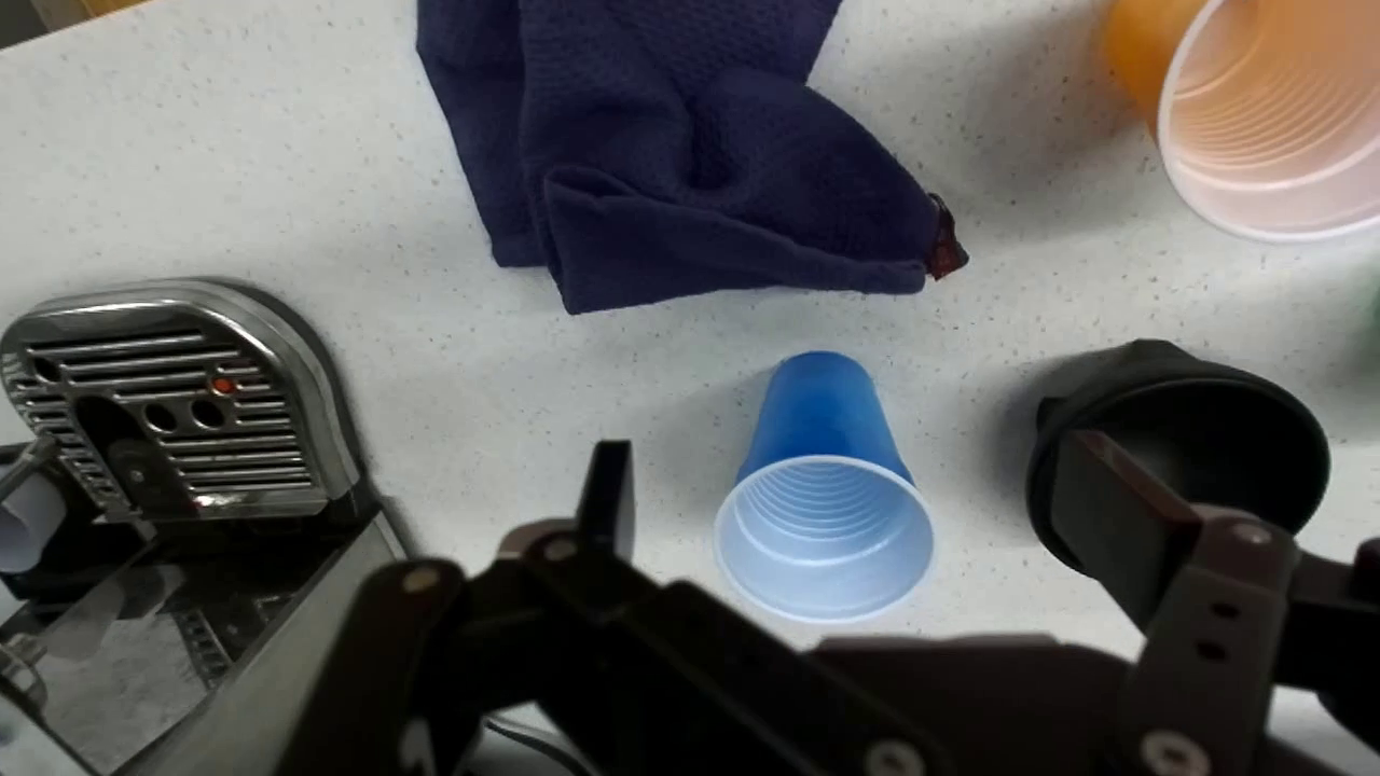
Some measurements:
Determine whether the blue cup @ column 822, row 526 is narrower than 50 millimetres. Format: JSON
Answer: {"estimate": false}
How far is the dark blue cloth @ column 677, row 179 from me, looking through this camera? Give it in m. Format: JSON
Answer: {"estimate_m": 0.334}
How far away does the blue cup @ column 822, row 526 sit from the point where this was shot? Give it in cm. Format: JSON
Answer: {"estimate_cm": 36.0}
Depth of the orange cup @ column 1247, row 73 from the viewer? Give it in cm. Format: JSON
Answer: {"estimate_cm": 30.0}
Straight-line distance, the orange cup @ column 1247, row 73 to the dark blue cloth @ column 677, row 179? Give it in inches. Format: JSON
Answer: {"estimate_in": 8.7}
